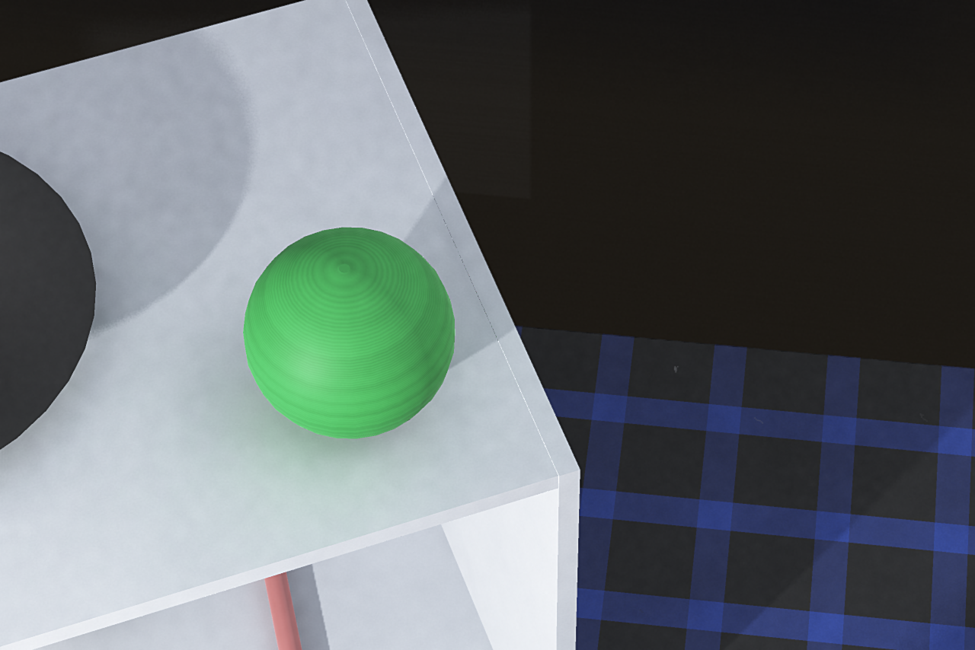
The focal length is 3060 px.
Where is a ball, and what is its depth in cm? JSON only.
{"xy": [349, 332], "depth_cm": 93.2}
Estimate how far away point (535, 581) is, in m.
1.061
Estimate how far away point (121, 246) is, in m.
1.029
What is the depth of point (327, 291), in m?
0.935
